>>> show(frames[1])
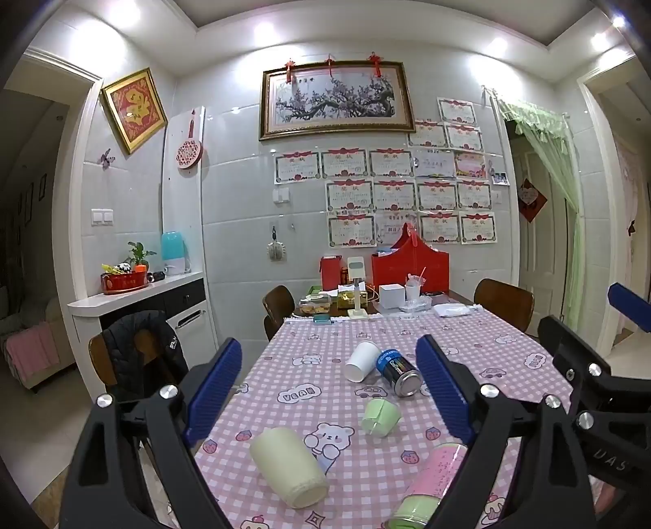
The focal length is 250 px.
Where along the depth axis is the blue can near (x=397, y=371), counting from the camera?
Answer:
approx. 17.8 in
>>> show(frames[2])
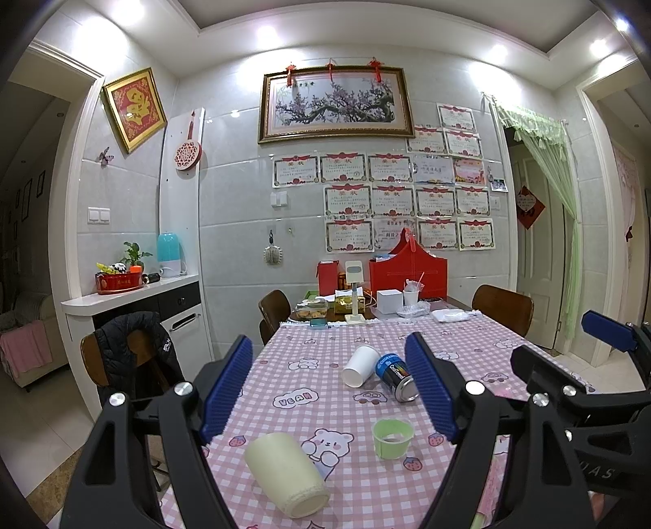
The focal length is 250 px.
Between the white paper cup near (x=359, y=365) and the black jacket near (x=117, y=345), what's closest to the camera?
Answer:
the white paper cup
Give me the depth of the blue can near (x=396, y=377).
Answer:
approx. 17.2 in
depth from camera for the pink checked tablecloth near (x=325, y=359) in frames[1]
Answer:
approx. 25.5 in
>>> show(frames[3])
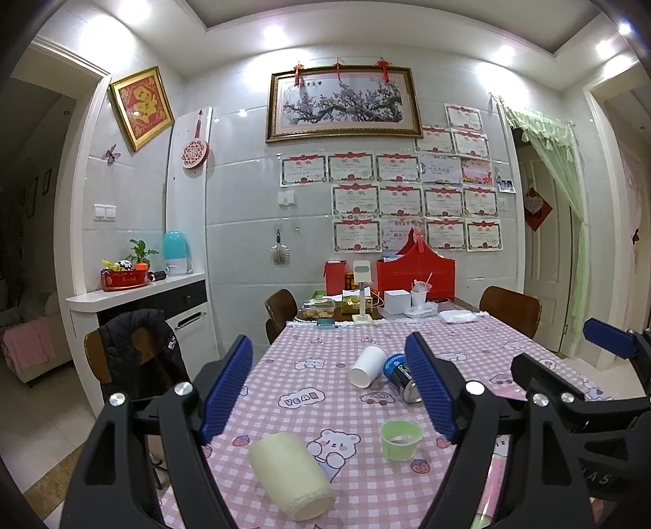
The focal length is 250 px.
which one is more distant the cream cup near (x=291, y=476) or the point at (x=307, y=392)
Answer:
the point at (x=307, y=392)
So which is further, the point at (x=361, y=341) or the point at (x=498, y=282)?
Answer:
the point at (x=498, y=282)
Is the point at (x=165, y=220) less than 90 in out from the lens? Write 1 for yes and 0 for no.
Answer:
1
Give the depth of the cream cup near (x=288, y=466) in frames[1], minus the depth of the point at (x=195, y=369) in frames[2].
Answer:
-42.6 in
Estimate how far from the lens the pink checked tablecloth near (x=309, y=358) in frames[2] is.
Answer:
approx. 25.9 in
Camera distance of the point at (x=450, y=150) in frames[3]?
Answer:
approx. 50.9 in
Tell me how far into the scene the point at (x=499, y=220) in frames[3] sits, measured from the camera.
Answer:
approx. 51.7 in
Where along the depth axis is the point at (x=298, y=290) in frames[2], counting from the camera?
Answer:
approx. 58.1 in
